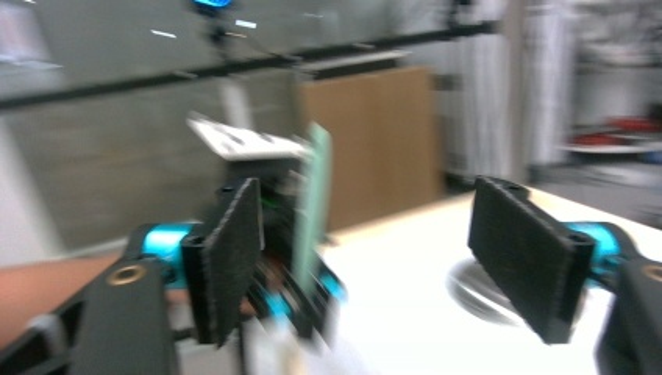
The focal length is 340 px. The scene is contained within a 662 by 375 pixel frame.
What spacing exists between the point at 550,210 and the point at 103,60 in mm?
2603

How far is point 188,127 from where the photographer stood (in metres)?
2.414

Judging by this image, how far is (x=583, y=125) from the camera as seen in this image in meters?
2.703

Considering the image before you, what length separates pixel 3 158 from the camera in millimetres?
2165

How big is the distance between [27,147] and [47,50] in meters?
0.635

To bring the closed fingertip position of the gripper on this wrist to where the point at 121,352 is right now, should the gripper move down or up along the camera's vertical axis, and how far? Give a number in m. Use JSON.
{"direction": "down", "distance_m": 0.017}

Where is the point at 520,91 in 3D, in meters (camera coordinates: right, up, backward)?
(0.723, 0.364, -1.286)

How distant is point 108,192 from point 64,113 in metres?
0.579

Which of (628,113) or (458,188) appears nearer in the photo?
(458,188)

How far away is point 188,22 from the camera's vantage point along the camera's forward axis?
226.3 cm

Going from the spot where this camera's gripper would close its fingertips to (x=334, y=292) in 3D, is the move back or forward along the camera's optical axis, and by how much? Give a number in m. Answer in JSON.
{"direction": "forward", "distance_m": 0.094}

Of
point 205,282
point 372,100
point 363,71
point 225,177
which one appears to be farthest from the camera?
point 363,71

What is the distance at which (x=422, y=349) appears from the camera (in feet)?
1.122

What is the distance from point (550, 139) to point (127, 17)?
3031 millimetres

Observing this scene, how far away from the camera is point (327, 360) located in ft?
1.150

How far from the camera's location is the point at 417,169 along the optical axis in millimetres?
2065

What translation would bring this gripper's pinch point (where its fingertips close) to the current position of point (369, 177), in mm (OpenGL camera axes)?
(215, 63, -1878)

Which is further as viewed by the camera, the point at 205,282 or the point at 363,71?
the point at 363,71

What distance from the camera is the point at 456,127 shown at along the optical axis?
2.217 m

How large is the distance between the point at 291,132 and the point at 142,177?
1.108m

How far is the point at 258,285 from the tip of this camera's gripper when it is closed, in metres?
0.114

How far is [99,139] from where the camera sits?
2285mm

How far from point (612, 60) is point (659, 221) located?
1.424 metres

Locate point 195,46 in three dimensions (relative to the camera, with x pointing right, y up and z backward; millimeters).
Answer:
(-924, 965, -2313)

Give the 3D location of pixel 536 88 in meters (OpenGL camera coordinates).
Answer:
(1.441, 0.693, -2.365)

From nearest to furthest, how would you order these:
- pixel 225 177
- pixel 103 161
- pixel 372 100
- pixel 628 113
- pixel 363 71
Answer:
pixel 225 177, pixel 372 100, pixel 363 71, pixel 103 161, pixel 628 113

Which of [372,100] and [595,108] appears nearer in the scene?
[372,100]
